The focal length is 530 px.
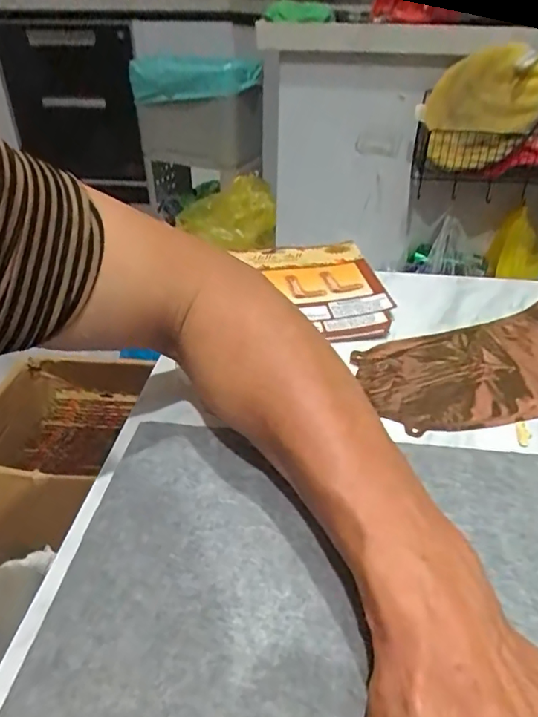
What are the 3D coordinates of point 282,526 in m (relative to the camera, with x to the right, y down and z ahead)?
(0.008, 0.098, 0.311)

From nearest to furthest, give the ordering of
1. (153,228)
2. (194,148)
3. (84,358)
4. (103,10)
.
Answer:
1. (153,228)
2. (84,358)
3. (194,148)
4. (103,10)

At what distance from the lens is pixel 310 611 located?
0.269 meters

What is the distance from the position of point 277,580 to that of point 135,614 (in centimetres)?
7.4

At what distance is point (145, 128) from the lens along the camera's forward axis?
1388 millimetres

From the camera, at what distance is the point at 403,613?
215 mm

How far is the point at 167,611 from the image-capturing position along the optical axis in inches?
10.58

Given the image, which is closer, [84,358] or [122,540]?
[122,540]

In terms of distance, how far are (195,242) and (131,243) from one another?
45 millimetres

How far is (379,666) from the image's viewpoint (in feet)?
0.712

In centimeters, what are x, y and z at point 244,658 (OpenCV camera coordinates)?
(-1.1, 14.1, 25.0)

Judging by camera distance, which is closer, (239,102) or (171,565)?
(171,565)

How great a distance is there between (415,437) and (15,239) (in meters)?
0.283

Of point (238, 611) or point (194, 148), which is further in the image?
point (194, 148)

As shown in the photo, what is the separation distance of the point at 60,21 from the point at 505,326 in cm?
217.1

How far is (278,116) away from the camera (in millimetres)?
1036

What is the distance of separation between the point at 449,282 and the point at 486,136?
1.352 feet

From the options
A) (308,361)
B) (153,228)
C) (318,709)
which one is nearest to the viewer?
(318,709)

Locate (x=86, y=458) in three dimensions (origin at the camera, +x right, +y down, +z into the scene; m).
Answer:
(-0.352, 0.193, 1.033)

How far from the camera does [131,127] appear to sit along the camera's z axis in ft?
6.716

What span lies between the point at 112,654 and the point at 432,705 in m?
0.144

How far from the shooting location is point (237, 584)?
0.279 m

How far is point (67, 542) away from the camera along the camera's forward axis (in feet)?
1.012
